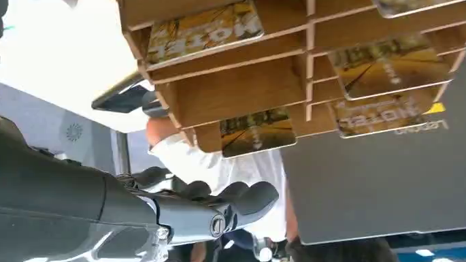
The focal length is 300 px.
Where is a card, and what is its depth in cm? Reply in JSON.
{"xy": [205, 31], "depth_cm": 14.2}
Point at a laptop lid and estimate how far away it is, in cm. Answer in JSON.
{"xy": [385, 180], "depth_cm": 36.3}
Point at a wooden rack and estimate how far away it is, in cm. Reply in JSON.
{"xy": [236, 88], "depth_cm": 24.5}
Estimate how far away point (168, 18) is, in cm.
16.0
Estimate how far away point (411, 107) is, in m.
0.205
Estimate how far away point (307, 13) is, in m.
0.167
